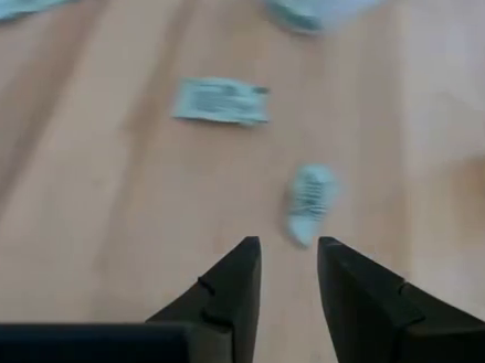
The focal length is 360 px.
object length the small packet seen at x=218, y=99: 5.6 centimeters.
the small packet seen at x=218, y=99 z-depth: 21.8 centimeters.
